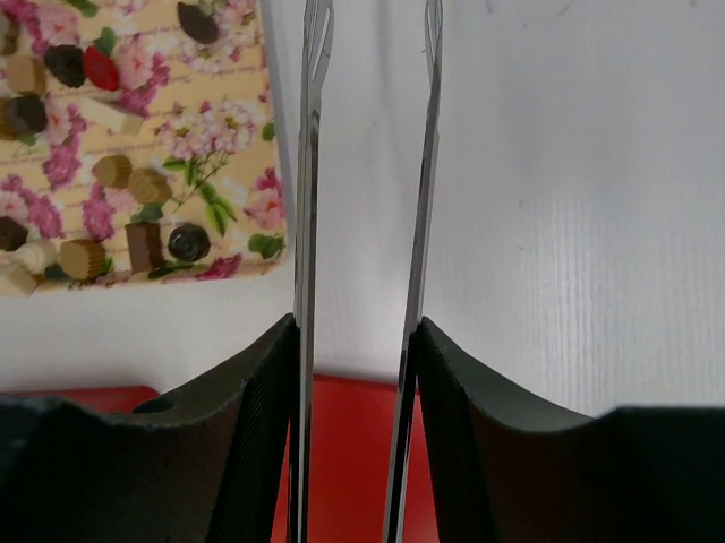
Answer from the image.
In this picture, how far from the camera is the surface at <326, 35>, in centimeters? About 28.6 cm.
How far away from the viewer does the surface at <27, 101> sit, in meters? About 0.320 m.
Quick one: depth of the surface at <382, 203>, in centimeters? About 29.9 cm.
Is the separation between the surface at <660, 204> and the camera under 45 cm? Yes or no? Yes.
